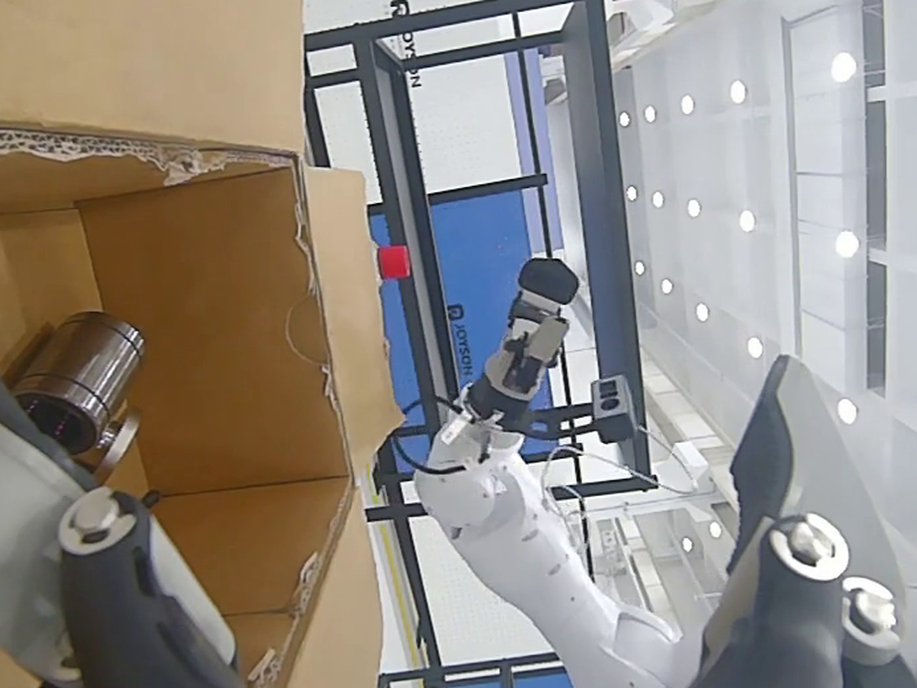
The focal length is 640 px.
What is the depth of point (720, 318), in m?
6.657
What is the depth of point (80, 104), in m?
0.166
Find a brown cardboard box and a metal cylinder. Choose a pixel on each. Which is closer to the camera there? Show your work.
Brown cardboard box: pixel (98, 138), depth ≈ 18.1 cm
Metal cylinder: pixel (74, 382), depth ≈ 32.8 cm
Comparison: 18.1 < 32.8
Closer to the camera: brown cardboard box
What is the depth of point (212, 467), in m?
0.469
